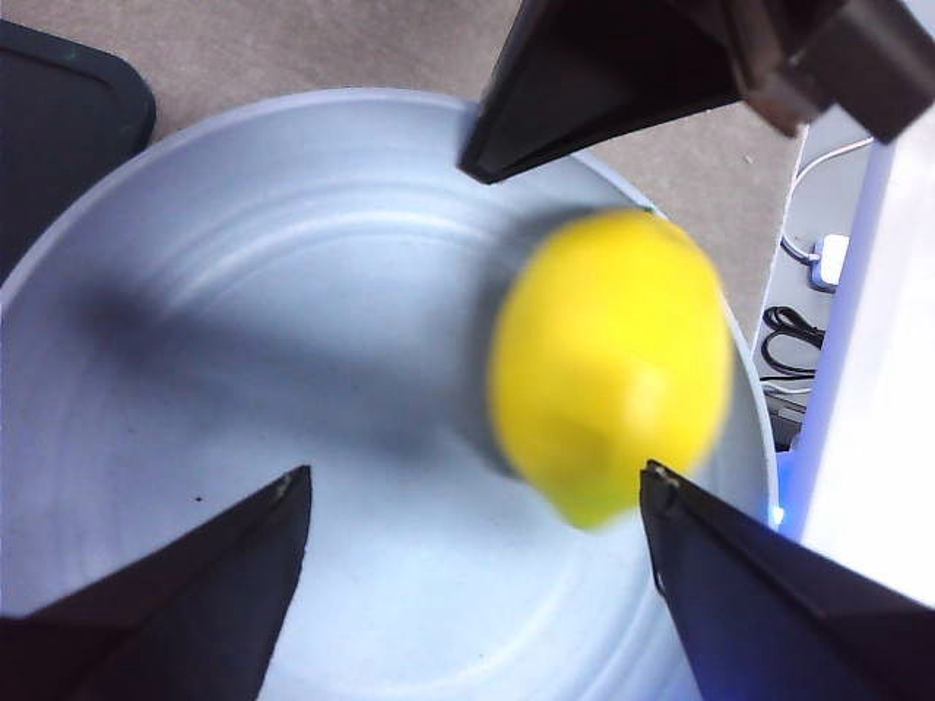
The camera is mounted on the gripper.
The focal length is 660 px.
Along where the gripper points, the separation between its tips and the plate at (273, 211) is 4 inches.
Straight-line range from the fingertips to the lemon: 3 inches.
